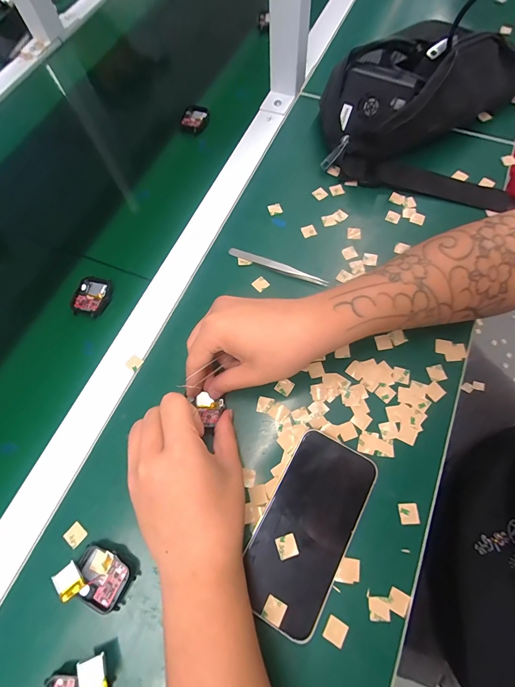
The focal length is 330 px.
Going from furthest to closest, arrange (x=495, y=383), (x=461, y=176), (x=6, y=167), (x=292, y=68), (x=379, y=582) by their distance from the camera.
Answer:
(x=6, y=167), (x=495, y=383), (x=292, y=68), (x=461, y=176), (x=379, y=582)

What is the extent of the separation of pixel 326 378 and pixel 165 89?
1.384m

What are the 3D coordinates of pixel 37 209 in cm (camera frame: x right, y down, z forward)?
(-70.6, -43.0, 104.6)

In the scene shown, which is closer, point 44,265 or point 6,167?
point 6,167

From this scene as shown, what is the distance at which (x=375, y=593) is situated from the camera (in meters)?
0.259

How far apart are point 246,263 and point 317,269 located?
3.16 inches

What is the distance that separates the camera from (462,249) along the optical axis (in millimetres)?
275

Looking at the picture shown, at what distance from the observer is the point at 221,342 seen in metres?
0.253

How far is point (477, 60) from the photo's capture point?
38.4 centimetres

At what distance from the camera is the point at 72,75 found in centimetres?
63.6

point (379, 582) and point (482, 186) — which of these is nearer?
point (379, 582)

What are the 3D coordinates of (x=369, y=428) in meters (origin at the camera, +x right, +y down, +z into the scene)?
(0.104, 0.079, 0.304)

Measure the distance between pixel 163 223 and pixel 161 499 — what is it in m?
0.927

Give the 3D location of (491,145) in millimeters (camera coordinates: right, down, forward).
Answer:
(311, -262, 434)

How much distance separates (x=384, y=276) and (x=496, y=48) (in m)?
0.368

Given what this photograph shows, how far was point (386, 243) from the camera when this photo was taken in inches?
14.96

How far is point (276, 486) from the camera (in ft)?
0.938

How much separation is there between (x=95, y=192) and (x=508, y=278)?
121.4 cm

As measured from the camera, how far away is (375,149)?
387mm

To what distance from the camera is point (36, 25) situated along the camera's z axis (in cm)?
55.3

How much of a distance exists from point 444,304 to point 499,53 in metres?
0.370

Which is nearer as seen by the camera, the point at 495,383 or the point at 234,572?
the point at 234,572

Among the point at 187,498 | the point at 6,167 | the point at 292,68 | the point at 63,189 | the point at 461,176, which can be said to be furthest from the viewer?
the point at 63,189
